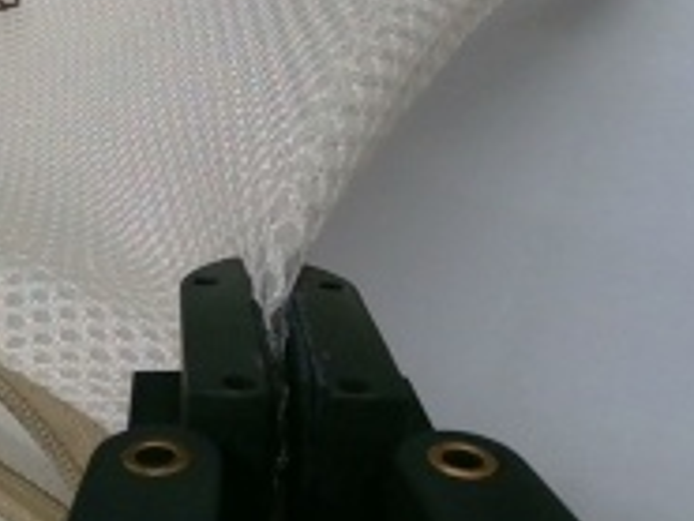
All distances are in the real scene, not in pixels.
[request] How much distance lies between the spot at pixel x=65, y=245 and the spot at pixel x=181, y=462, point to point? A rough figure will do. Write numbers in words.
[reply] ten centimetres
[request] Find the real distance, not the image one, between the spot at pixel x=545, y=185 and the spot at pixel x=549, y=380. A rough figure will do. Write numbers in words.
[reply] six centimetres
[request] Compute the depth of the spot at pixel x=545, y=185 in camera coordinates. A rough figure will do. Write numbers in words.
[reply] twenty-two centimetres
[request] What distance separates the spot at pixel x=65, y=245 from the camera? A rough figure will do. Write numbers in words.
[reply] sixteen centimetres
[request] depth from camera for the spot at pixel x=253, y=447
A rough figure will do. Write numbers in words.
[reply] eight centimetres
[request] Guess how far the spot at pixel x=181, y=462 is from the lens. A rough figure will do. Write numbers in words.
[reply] seven centimetres
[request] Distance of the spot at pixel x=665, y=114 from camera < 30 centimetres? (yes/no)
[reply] yes
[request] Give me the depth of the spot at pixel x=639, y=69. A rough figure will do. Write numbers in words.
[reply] twenty-four centimetres
